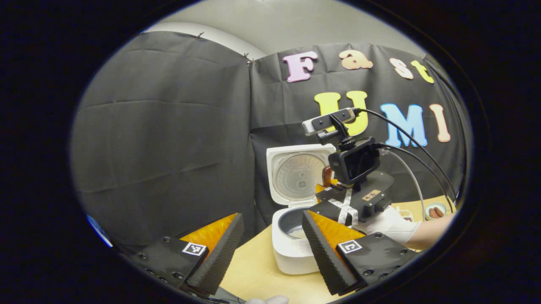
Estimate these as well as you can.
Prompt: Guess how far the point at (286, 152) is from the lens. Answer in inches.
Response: Roughly 17.9 in from the viewpoint.

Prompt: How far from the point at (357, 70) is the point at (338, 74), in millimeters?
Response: roughly 161 mm

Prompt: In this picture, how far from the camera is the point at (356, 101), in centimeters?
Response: Roughly 69.0 cm.

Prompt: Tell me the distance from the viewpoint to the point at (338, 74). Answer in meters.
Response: Approximately 0.729 m.

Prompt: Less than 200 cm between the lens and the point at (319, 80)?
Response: Yes.

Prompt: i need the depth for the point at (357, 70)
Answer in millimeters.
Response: About 643 mm.

